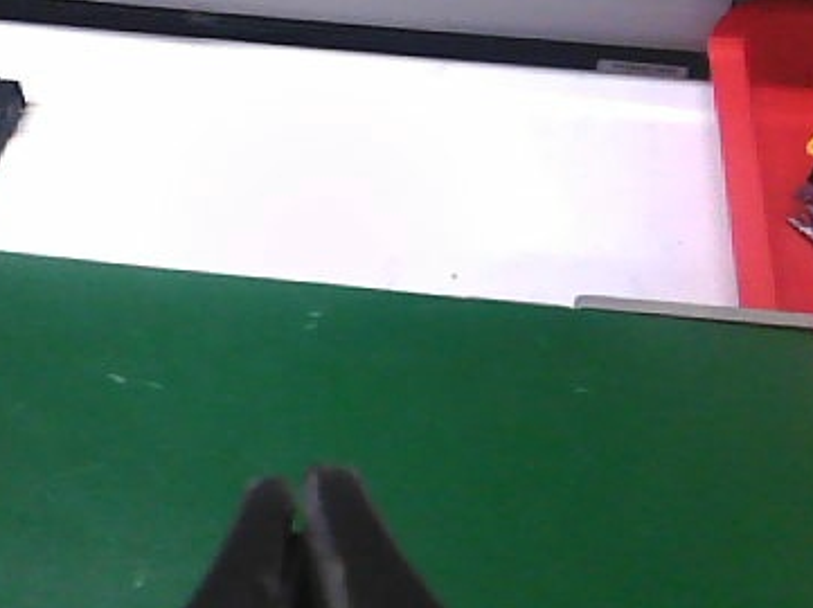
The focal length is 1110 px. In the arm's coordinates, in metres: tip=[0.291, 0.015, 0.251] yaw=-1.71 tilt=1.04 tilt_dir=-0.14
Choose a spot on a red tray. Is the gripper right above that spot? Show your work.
Red tray: at (793, 287)
Going straight down, the gripper lands: below the image
Error right in the image ≈ 0.175 m
Error up in the image ≈ 0.199 m
Image right, in the arm's axes = (cos(yaw), sin(yaw)) = (cos(-1.71), sin(-1.71)) = (-0.139, -0.990)
Image up, in the arm's axes = (-sin(yaw), cos(yaw)) = (0.990, -0.139)
Move = error right × image right + error up × image up = 0.175 × (-0.139, -0.990) + 0.199 × (0.990, -0.139) = (0.173, -0.201) m
Target = tip + move = (0.291, 0.015) + (0.173, -0.201) = (0.464, -0.186) m
Distance to move = √(0.173² + (-0.201)²) = 0.265 m
Lined up (within 0.02 m)? 0.265 ≥ 0.02, so no
